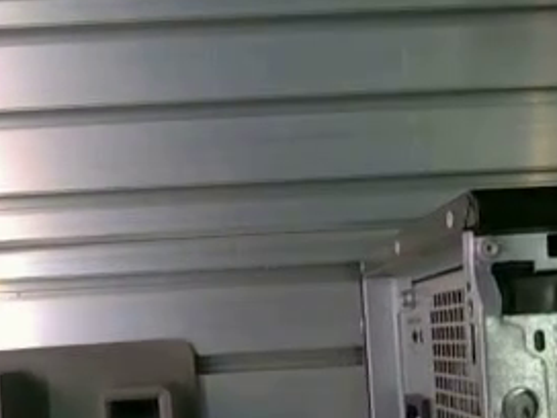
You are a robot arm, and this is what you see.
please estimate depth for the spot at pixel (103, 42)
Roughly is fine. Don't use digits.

thirty-nine centimetres

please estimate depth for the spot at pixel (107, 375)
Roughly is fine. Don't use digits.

thirty-six centimetres

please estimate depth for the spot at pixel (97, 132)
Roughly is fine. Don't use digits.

thirty-eight centimetres

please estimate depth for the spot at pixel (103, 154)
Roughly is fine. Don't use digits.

thirty-eight centimetres

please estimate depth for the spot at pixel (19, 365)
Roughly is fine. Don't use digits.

thirty-six centimetres

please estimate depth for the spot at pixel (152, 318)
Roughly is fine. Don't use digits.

thirty-seven centimetres

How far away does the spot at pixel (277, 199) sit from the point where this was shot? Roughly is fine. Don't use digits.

thirty-eight centimetres

